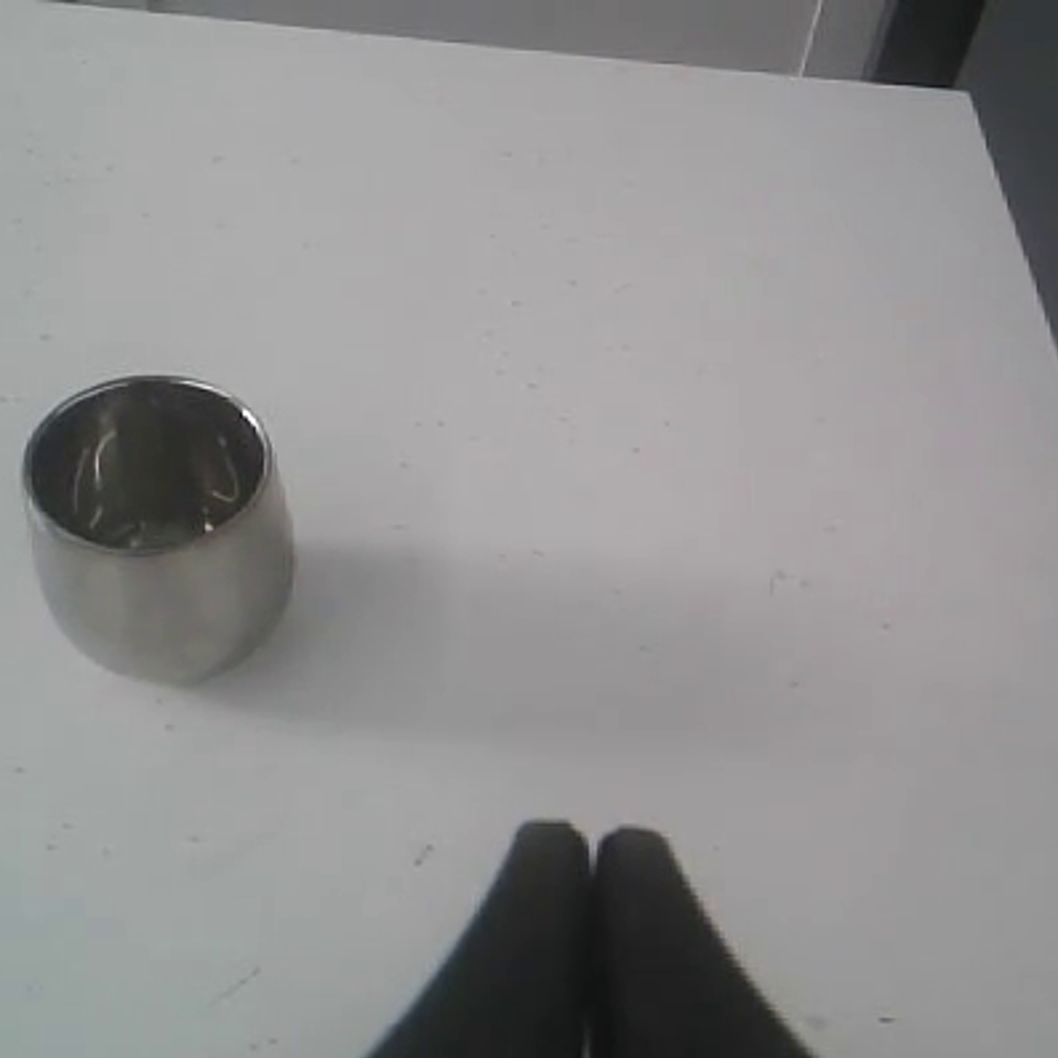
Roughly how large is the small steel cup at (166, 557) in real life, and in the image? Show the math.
True span ≈ 9.2 cm
Edge pixels: (122, 379), (197, 679)
Apparent span = √((197 - 122)² + (679 - 379)²) = 309 px
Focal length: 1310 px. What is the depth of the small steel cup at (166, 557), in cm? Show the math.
Distance = focal length × true span / apparent span = 1310 × 9.2 / 309 = 39.0 cm
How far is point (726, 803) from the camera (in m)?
0.414
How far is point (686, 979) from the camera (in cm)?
9.0
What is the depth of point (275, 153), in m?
0.581
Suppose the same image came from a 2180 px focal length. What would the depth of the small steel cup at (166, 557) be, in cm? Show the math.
Distance = focal length × true span / apparent span = 2180 × 9.2 / 309 = 64.9 cm
